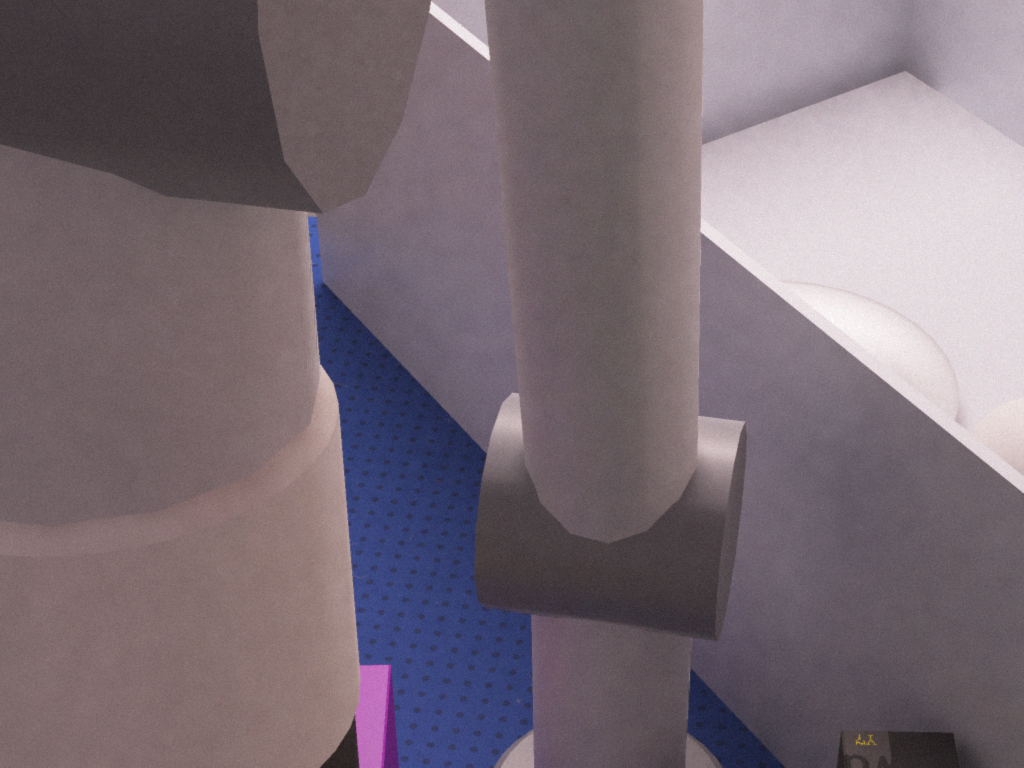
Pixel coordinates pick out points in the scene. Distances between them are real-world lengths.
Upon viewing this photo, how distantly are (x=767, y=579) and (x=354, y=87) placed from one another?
0.601m

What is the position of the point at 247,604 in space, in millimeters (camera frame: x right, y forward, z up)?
(-31, 248, -26)

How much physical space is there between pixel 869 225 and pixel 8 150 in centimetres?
96.0

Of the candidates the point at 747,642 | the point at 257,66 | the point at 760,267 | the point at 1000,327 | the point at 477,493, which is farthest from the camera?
the point at 1000,327

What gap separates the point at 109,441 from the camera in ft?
0.763

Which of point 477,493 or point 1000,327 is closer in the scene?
point 477,493

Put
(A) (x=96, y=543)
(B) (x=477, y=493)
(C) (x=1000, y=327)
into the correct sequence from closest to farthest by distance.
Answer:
(A) (x=96, y=543) → (B) (x=477, y=493) → (C) (x=1000, y=327)

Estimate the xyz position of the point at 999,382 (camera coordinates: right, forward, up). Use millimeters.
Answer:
(240, 1033, 1)

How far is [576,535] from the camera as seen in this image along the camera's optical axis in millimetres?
668

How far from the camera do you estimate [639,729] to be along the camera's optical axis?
28.71 inches

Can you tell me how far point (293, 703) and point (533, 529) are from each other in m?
0.412

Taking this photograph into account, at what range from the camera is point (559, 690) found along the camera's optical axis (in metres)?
0.726

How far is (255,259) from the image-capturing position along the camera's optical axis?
0.773ft

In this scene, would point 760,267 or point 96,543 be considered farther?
point 760,267

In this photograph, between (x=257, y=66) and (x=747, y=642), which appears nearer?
(x=257, y=66)

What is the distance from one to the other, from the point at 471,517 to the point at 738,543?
0.185 m

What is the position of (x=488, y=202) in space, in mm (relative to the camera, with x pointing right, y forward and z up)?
(-10, 904, 78)

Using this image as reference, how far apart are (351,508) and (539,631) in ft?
0.880

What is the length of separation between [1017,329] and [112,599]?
2.893 feet

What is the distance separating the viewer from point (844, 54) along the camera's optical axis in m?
1.231

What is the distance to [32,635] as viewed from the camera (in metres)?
0.242

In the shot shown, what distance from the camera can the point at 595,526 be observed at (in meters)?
0.662

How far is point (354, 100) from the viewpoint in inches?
8.90
